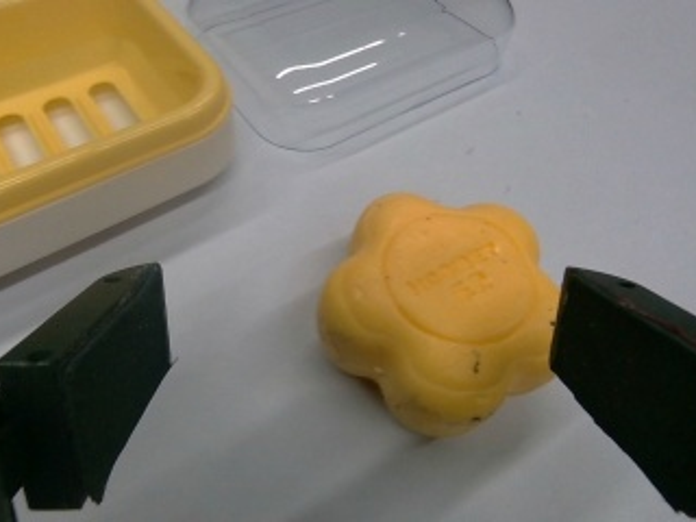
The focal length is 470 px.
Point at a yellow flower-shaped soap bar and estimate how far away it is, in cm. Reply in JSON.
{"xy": [440, 299], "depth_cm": 11.1}
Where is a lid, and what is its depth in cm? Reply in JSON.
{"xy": [333, 64], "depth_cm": 21.3}
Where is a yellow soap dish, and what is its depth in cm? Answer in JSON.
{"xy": [42, 105], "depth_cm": 17.4}
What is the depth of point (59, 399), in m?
0.061
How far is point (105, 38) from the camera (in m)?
0.184
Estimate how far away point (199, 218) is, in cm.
16.2
